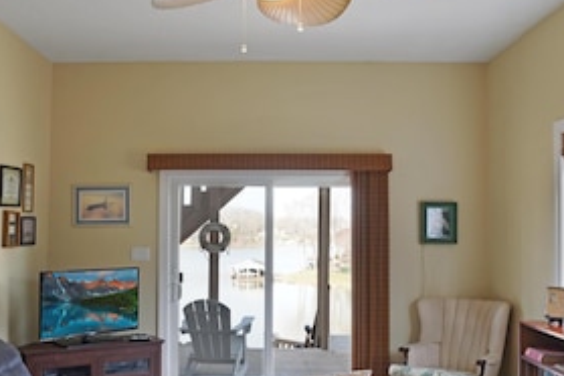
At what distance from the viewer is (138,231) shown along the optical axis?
17.2ft

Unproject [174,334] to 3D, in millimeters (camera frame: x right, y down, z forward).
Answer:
(-931, 1268, 5281)

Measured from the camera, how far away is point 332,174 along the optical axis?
548 cm

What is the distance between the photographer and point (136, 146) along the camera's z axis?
210 inches

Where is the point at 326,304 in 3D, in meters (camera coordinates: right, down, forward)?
(0.37, 1.02, 5.50)

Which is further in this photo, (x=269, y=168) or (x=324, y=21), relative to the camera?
(x=269, y=168)

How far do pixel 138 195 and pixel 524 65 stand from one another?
3082mm

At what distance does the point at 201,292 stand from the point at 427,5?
281 centimetres

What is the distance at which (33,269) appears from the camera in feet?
16.0

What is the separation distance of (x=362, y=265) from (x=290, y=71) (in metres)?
1.72

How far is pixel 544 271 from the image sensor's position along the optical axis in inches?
174

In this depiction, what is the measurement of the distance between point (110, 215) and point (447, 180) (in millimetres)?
2838

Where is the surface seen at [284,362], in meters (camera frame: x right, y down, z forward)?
(0.01, 1.54, 5.42)

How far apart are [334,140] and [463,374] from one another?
6.97ft

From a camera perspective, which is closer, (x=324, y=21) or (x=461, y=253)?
(x=324, y=21)

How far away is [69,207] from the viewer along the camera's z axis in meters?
5.22

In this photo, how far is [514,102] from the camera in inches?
199

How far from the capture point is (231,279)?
5.41 meters

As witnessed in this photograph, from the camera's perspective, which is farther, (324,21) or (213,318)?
(213,318)

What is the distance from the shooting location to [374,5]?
13.7ft

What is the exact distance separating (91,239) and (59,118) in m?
1.07
